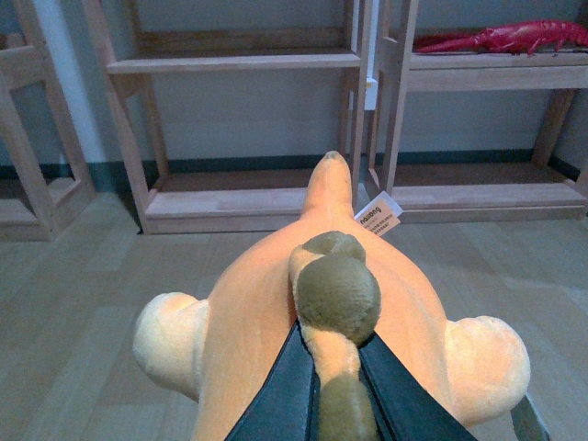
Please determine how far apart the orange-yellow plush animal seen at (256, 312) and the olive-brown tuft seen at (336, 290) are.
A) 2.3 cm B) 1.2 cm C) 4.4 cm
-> C)
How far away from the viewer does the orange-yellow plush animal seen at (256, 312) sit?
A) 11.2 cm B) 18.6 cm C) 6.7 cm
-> A)
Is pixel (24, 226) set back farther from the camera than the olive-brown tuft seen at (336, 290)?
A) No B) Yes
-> B)
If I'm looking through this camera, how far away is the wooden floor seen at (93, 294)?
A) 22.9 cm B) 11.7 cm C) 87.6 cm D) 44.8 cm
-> C)
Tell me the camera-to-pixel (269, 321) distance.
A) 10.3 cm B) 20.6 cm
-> A)
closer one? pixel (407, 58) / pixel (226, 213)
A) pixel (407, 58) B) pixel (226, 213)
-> A)
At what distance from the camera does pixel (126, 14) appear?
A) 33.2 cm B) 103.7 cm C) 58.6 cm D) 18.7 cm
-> B)
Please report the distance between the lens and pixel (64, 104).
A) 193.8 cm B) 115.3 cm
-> B)
